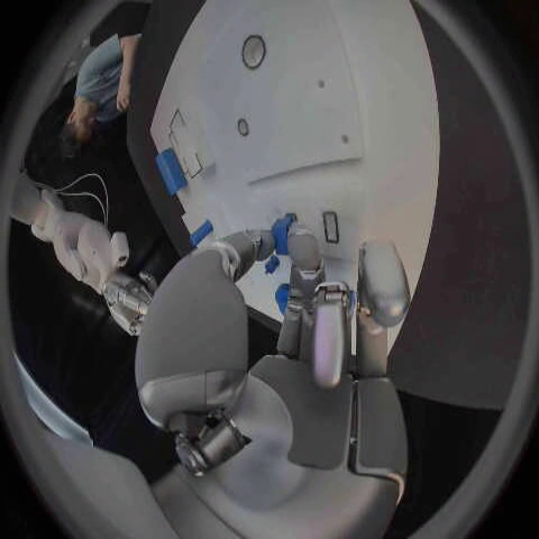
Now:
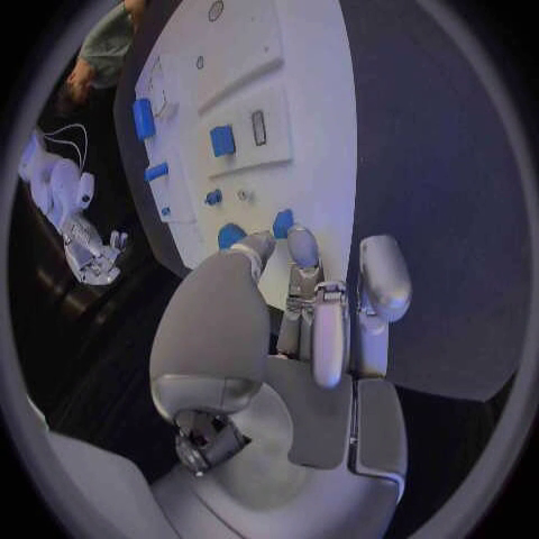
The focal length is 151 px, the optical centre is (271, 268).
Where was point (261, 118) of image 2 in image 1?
[334, 219]
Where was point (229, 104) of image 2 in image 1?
[291, 187]
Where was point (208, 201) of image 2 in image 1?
[269, 272]
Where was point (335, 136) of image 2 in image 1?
[403, 246]
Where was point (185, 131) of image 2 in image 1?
[231, 197]
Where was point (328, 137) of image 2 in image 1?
[397, 246]
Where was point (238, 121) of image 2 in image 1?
[305, 212]
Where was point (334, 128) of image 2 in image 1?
[404, 240]
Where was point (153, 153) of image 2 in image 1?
[188, 203]
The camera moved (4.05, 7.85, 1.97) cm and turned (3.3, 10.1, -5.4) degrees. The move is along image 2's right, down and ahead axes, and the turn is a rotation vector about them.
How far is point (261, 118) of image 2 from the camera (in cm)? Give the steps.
Same point in image 1: (334, 219)
Lens distortion: too large to triangulate
Estimated depth ≈ 10.1 cm
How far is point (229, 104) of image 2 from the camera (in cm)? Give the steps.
Same point in image 1: (291, 187)
Lens distortion: too large to triangulate
Estimated depth ≈ 11.0 cm
